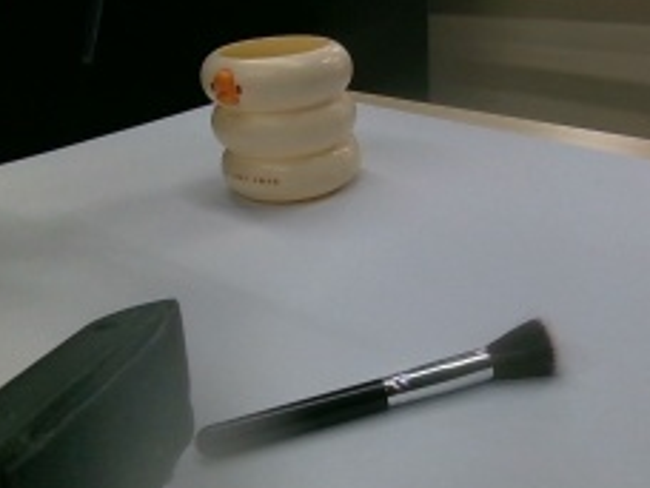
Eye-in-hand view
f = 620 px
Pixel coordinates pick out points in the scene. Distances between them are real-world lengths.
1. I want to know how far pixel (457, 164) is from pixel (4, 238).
322 mm.
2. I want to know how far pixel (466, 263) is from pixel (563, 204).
100 mm.
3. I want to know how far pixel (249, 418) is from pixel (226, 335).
76 mm.
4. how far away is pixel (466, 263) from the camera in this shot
339 mm.
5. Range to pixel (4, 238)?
462 mm.
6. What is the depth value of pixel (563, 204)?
390 mm.
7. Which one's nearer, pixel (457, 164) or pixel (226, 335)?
Pixel (226, 335).
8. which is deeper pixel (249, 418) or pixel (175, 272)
Pixel (175, 272).
